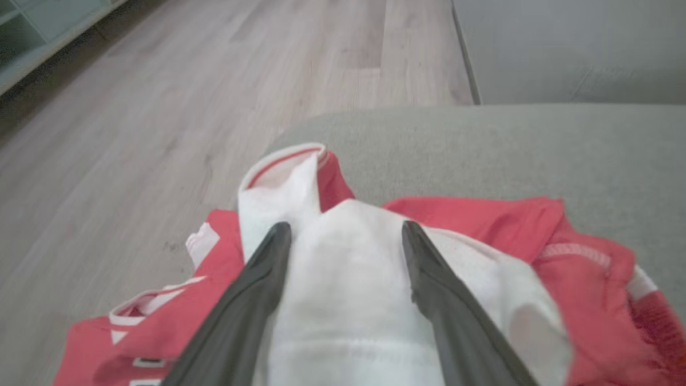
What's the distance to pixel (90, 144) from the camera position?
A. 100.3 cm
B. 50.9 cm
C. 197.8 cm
A. 100.3 cm
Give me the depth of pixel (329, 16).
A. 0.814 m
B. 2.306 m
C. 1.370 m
C. 1.370 m
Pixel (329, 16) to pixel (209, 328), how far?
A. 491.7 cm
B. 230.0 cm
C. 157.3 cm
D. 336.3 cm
C. 157.3 cm
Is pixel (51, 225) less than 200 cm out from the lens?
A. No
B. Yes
B. Yes
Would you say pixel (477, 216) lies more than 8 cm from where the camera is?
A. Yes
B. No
A. Yes
